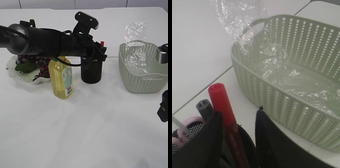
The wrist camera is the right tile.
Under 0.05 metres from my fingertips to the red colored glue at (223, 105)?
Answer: yes
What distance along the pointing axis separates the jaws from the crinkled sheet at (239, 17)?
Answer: 16.5 centimetres
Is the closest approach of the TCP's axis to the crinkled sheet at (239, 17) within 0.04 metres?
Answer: no
